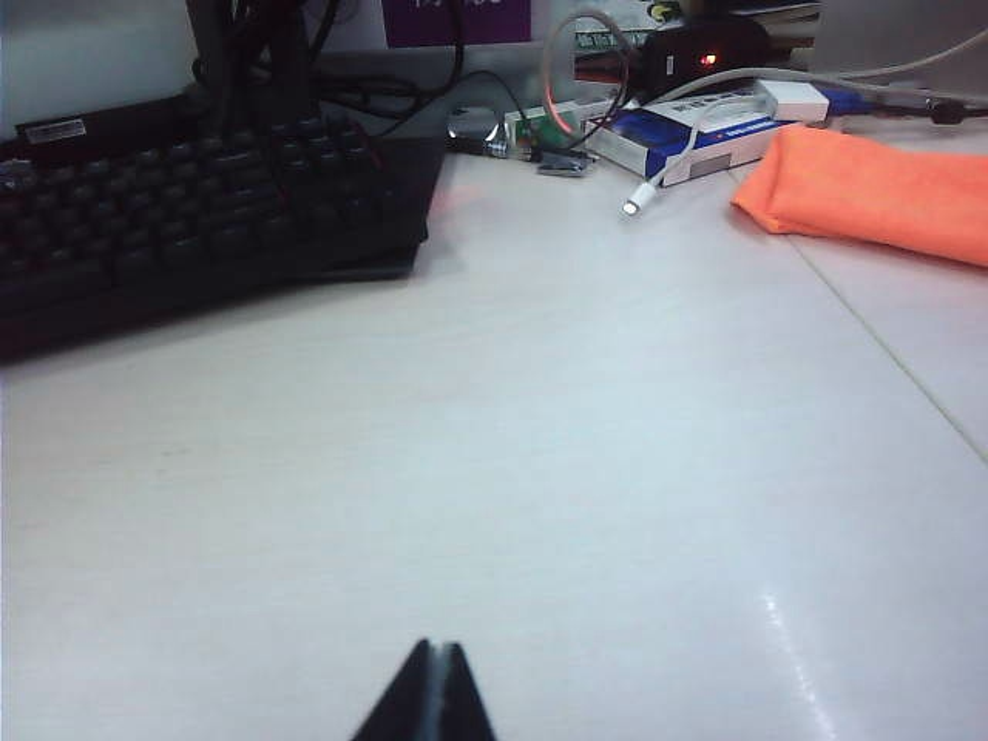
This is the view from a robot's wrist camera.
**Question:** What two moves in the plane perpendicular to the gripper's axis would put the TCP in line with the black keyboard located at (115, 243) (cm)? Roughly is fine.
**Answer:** To line the gripper up with the black keyboard located at (115, 243) in its own frame, it should move 20 centimeters to the left and 4 centimeters down.

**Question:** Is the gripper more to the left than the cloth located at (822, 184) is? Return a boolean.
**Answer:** true

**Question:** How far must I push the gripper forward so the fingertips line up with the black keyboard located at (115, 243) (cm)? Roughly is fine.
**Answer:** 29 centimeters forward.

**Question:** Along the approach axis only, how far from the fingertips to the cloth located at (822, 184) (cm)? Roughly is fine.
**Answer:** 38 centimeters.

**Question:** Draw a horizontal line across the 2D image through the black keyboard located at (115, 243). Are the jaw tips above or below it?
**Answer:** The jaw tips appear below the black keyboard located at (115, 243) in the 2D image.

